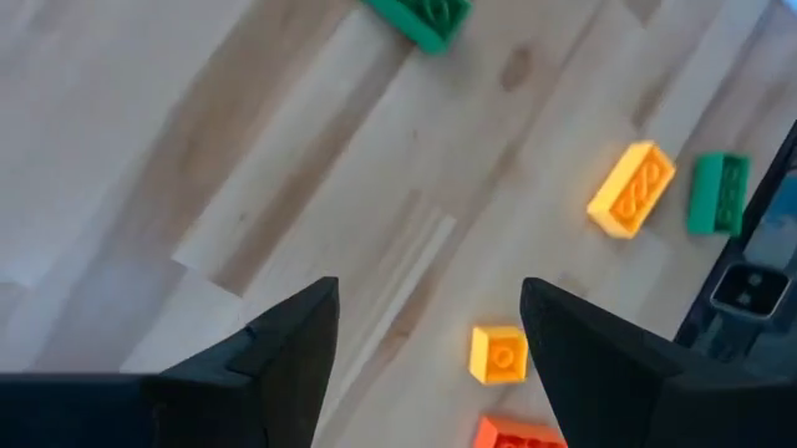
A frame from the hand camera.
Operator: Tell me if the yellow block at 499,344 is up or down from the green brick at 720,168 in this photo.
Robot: down
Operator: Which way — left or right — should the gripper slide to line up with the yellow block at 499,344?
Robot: right
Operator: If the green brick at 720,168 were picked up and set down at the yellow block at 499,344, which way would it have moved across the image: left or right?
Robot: left
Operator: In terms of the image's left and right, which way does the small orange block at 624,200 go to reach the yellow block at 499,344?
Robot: left
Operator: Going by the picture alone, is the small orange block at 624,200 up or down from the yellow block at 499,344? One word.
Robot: up
